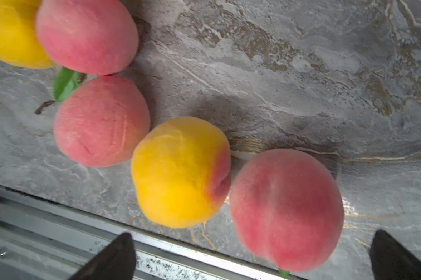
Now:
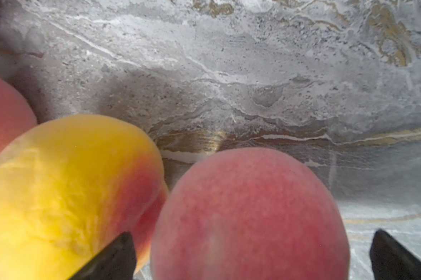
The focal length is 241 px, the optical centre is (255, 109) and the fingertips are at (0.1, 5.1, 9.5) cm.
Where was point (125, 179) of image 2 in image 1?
[219, 155]
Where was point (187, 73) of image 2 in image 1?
[252, 102]
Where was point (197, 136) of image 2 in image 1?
[252, 142]
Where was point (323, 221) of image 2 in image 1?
[333, 200]
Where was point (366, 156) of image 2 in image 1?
[361, 169]
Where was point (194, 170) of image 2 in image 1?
[258, 156]
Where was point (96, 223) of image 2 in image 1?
[206, 174]
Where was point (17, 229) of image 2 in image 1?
[170, 168]
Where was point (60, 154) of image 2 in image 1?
[191, 134]
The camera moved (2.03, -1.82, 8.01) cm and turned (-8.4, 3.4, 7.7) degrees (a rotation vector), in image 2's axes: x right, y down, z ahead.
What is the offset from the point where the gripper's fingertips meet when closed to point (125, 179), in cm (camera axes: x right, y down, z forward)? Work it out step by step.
Match in image 1: (219, 155)
Lens distortion: small
Without the rotation = (219, 155) rotated by (8.4, -3.4, -7.7) degrees = (209, 125)
Disparity in x = 209 − 125 = 84 px
Pixels from centre = 209 − 255 = -46 px
Depth = (focal length × move right − pixels from centre × move ahead) ÷ disparity = (241 × 2.03 − (-46) × 8.01) ÷ 84 = (489.23 − (-368.46)) ÷ 84 = 857.69 ÷ 84 = 10.2 cm
Right of the camera ≈ -5.5 cm
Down from the camera ≈ 2.8 cm
Offset = (right, down, depth) − fingertips = (-5.5, 2.8, 10.2) − (0.1, 5.1, 9.5) = (-5.6, -2.3, 0.7) cm
Between the fingers? no
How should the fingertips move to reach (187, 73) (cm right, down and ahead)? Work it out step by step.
Match in image 1: (252, 102)
Lens distortion: small
Without the rotation = (252, 102) rotated by (8.4, -3.4, -7.7) degrees = (234, 68)
Disparity in x = 234 − 187 = 47 px
Pixels from centre = 234 − 255 = -21 px
Depth = (focal length × move right − pixels from centre × move ahead) ÷ disparity = (241 × 2.03 − (-21) × 8.01) ÷ 47 = (489.23 − (-168.21)) ÷ 47 = 657.44 ÷ 47 = 14.0 cm
Right of the camera ≈ -4.0 cm
Down from the camera ≈ -1.9 cm
Offset = (right, down, depth) − fingertips = (-4.0, -1.9, 14.0) − (0.1, 5.1, 9.5) = (-4.1, -7.0, 4.5) cm
Between the fingers? no
